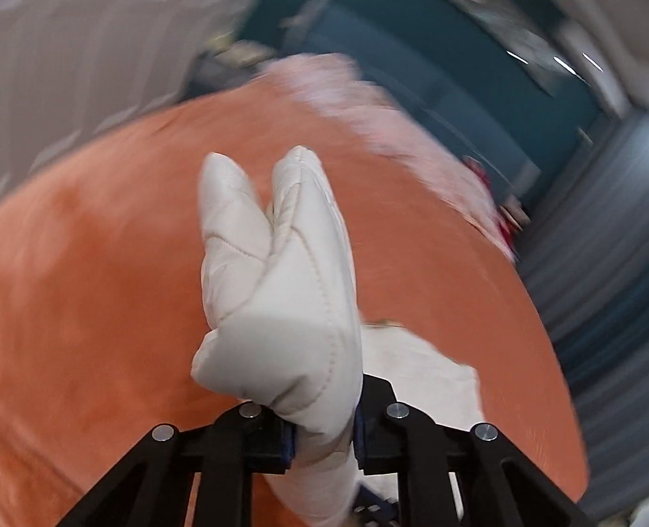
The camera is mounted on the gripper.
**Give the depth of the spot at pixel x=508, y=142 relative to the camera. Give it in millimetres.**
Estimated at 1672 mm.

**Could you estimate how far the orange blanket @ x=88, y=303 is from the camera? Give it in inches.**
Approximately 9.3 in.

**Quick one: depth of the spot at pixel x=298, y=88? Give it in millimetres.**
1211 mm from the camera.

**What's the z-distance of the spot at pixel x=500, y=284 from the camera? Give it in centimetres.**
Somewhere near 114.7 cm.

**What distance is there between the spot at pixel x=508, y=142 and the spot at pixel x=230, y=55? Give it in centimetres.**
approx 195.8 cm

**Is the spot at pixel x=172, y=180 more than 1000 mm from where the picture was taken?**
No

